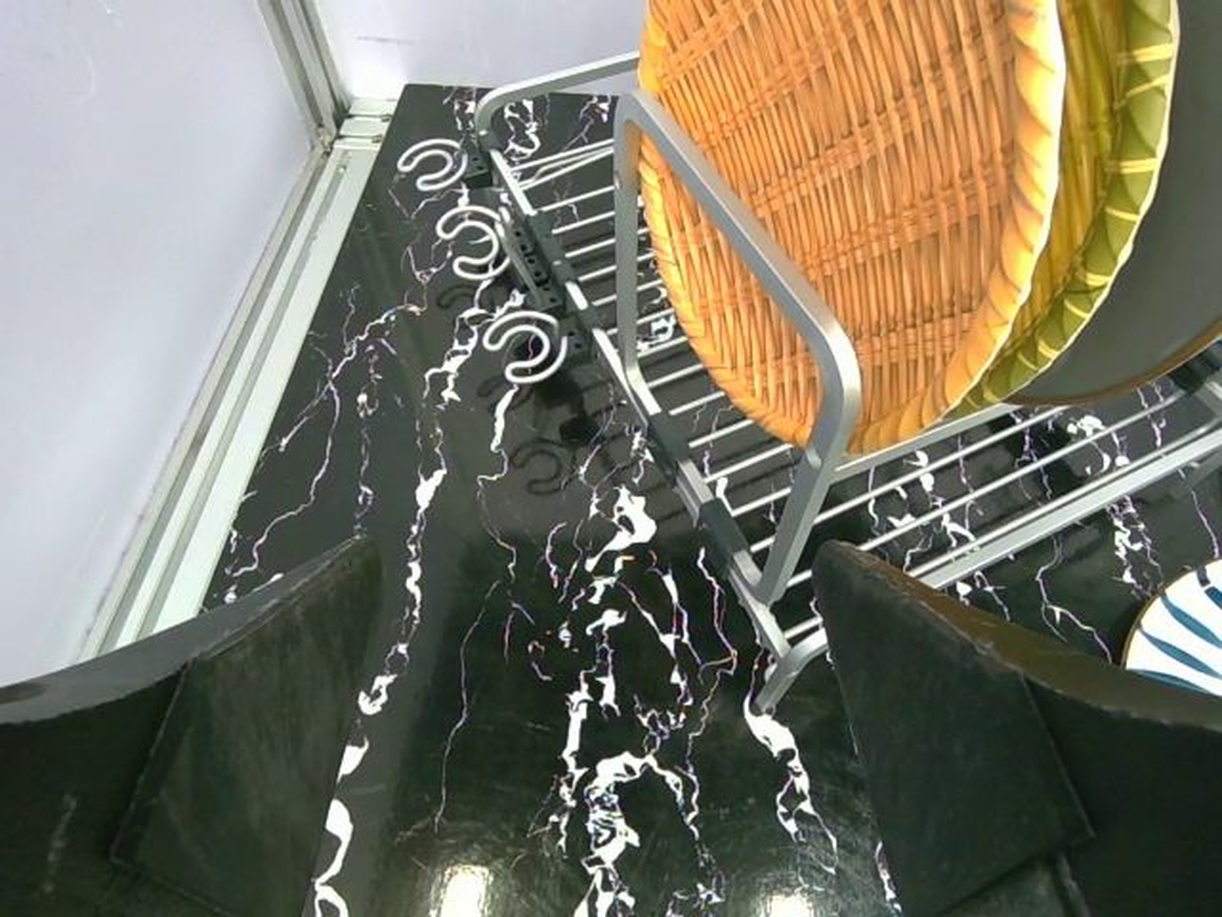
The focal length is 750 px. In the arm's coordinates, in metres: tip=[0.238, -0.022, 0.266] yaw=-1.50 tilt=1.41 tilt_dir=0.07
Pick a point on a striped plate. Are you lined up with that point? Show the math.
Striped plate: at (1173, 648)
Where the gripper would land if lowered vertically: (607, 775)
Error right in the picture ≈ 0.303 m
Error up in the picture ≈ 0.064 m
Picture right, in the arm's axes = (cos(yaw), sin(yaw)) = (cos(-1.50), sin(-1.50)) = (0.071, -0.997)
Picture up, in the arm's axes = (-sin(yaw), cos(yaw)) = (0.997, 0.071)
Move = error right × picture right + error up × picture up = 0.303 × (0.071, -0.997) + 0.064 × (0.997, 0.071) = (0.085, -0.298) m
Target = tip + move = (0.238, -0.022) + (0.085, -0.298) = (0.323, -0.320) m
Length of the move = √(0.085² + (-0.298)²) = 0.310 m
Lined up (within 0.02 m)? 0.310 ≥ 0.02, so no
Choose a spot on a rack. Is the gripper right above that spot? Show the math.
Rack: at (753, 491)
Where the gripper would land if lowered vertically: (607, 775)
Error right in the picture ≈ 0.086 m
Error up in the picture ≈ 0.161 m
Picture right, in the arm's axes = (cos(yaw), sin(yaw)) = (cos(-1.50), sin(-1.50)) = (0.071, -0.997)
Picture up, in the arm's axes = (-sin(yaw), cos(yaw)) = (0.997, 0.071)
Move = error right × picture right + error up × picture up = 0.086 × (0.071, -0.997) + 0.161 × (0.997, 0.071) = (0.167, -0.074) m
Target = tip + move = (0.238, -0.022) + (0.167, -0.074) = (0.405, -0.096) m
Length of the move = √(0.167² + (-0.074)²) = 0.183 m
Lined up (within 0.02 m)? 0.183 ≥ 0.02, so no
